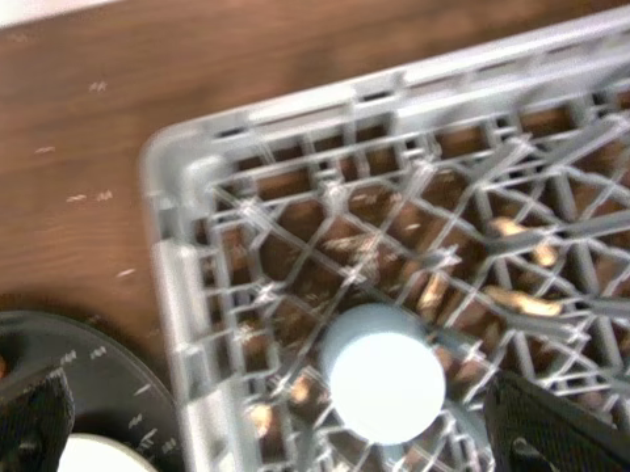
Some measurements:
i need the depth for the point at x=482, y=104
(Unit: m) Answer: 0.306
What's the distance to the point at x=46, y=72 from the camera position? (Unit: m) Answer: 0.381
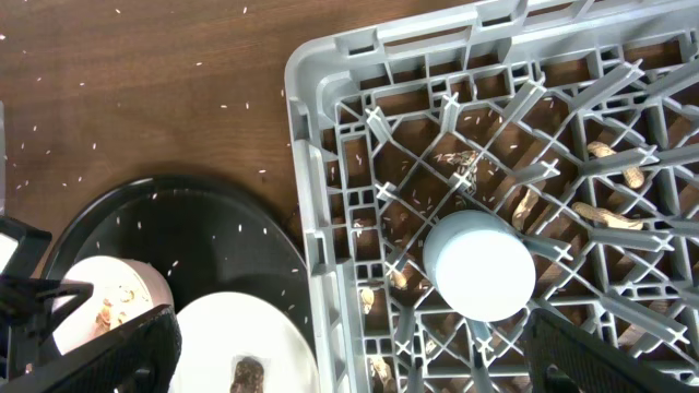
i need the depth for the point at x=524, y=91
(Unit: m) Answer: 0.234
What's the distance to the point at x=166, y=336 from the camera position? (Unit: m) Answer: 0.090
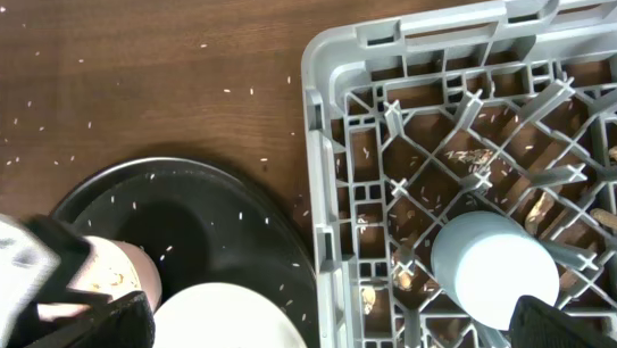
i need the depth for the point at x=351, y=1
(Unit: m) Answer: 0.360
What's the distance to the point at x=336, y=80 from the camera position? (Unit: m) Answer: 0.299
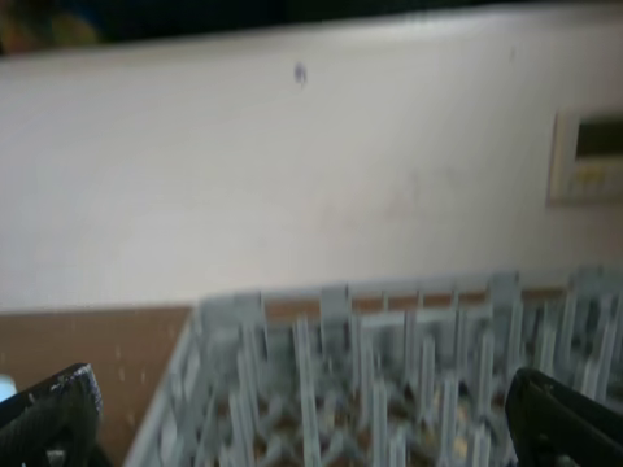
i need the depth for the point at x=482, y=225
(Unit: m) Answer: 0.632
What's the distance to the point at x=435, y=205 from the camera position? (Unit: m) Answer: 0.624
